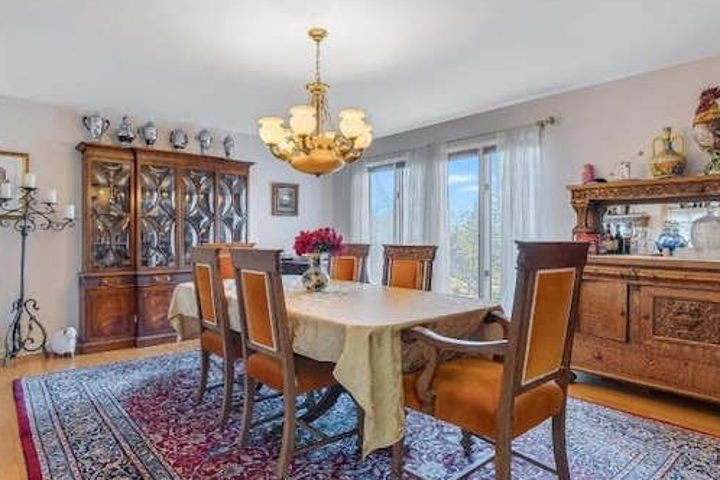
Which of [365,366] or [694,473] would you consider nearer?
[365,366]

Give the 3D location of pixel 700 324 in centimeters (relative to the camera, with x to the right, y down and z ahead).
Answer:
(218, 54, 301)

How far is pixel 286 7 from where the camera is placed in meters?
2.57

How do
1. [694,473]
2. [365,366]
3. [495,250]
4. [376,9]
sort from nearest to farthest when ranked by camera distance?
1. [365,366]
2. [694,473]
3. [376,9]
4. [495,250]

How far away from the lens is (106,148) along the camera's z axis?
4308 millimetres

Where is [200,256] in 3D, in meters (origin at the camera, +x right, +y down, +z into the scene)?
(-0.98, 0.10, 2.72)

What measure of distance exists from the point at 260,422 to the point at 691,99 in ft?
12.1

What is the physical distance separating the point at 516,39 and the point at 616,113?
1.29m

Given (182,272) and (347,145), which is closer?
(347,145)

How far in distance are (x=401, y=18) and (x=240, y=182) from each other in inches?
123

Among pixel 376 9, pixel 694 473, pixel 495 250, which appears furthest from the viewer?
pixel 495 250

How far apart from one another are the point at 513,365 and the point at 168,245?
13.6ft

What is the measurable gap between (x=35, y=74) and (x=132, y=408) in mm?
2757

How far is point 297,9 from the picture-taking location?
258cm

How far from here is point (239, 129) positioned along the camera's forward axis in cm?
546

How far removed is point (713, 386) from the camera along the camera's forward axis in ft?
9.64

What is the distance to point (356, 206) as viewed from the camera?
5.99m

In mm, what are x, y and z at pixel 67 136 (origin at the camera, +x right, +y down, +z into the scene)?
(-2892, -1020, 4341)

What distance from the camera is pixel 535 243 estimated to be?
5.30 feet

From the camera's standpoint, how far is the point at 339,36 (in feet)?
9.69

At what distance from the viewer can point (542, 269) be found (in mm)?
1658

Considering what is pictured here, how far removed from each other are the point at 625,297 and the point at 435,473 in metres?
2.05

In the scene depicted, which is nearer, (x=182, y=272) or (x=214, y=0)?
(x=214, y=0)
